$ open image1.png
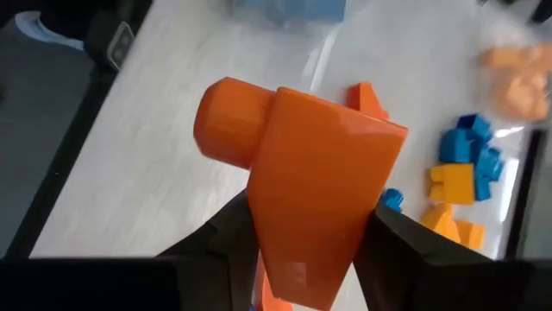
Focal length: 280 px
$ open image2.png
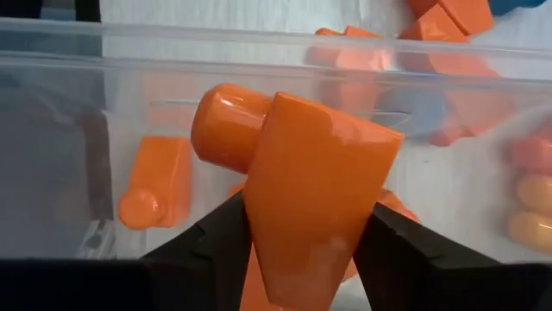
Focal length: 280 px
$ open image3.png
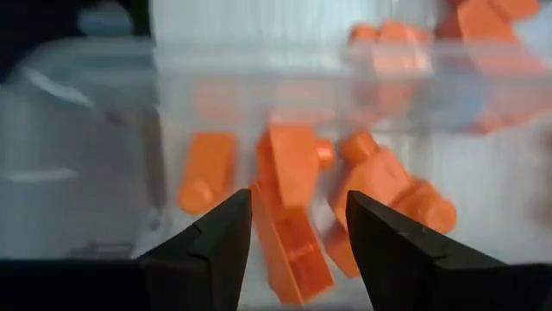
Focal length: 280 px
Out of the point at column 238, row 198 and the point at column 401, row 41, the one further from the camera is the point at column 401, row 41.
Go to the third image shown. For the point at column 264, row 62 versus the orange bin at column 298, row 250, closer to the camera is the orange bin at column 298, row 250.
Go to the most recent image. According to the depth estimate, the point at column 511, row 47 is 202 mm from the camera.
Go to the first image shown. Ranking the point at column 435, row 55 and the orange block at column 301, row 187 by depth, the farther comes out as the point at column 435, row 55.
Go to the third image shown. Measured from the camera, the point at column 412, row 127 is 238 mm away.
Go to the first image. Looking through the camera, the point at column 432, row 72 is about 489 mm away.
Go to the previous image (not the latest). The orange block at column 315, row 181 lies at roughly 83 mm from the camera.
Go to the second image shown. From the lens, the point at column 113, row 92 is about 228 mm away.
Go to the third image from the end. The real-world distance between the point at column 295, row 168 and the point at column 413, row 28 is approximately 511 mm.
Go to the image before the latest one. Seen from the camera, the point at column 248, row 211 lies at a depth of 86 mm.
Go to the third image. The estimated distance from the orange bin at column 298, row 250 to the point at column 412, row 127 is 141 mm.
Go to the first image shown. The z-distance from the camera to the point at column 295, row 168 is 81 mm.
